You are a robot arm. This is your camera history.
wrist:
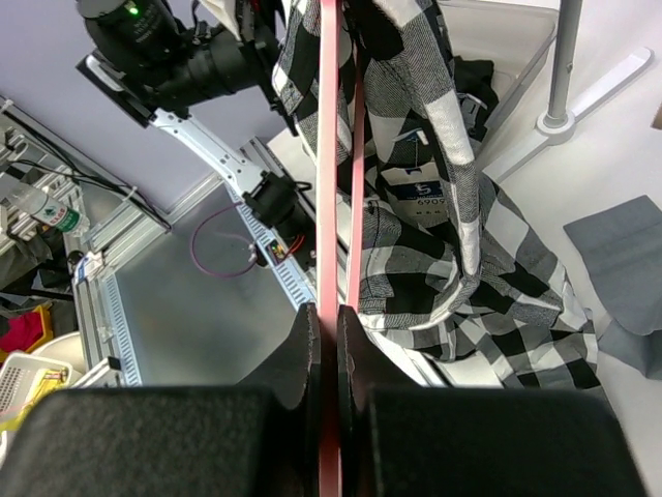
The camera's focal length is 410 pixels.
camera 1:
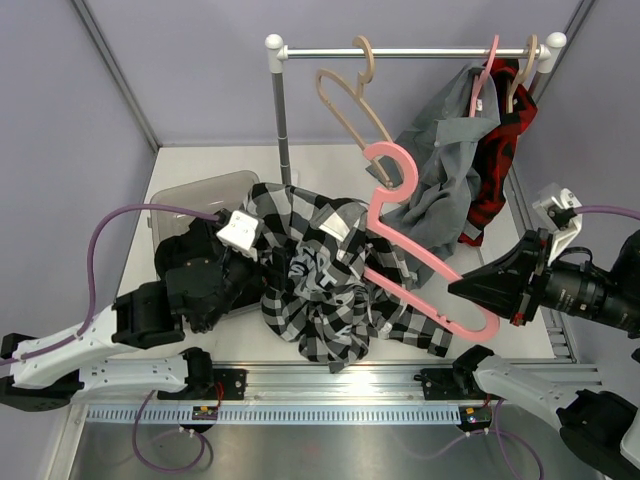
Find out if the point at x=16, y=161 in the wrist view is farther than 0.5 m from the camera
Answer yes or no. Yes
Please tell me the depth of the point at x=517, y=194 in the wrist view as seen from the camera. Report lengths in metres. 0.651 m
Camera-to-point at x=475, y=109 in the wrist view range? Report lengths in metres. 0.638 m
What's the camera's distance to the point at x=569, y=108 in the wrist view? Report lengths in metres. 0.660 m
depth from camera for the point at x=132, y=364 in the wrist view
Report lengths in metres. 0.807 m
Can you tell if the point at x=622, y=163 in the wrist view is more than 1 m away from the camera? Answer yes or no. No
